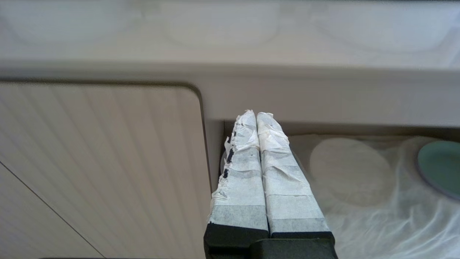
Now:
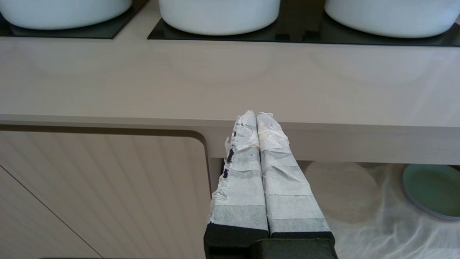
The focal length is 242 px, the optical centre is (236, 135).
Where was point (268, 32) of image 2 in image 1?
out of view
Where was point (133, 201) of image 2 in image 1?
[125, 176]
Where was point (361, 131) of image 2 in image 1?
[384, 81]
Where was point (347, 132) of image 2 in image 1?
[367, 82]
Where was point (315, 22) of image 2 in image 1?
out of view
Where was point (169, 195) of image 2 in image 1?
[164, 167]
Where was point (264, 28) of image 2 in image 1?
out of view
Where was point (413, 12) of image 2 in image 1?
out of view
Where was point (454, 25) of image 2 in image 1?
out of view
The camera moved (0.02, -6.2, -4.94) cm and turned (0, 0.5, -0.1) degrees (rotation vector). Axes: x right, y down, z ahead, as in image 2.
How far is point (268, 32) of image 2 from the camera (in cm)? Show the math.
Same point in image 1: out of view, so can't triangulate
Estimated depth ~ 56.5 cm
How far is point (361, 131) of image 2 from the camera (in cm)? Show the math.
Same point in image 1: (384, 81)
Lens distortion: small
Corrected for the turn = (384, 81) rotated by (0, -0.5, 0.1) degrees = (381, 82)
Disparity in y = 82 - 131 = -49 px
Pixels from centre = 82 - 135 = -53 px
Depth = (focal length * move down - pixels from centre * move ahead) / disparity = (242 * (-6.2) - (-53) * (-4.94)) / (-49) = (-1500.4 - 261.82) / (-49) = -1762.22 / (-49) = 36.0 cm
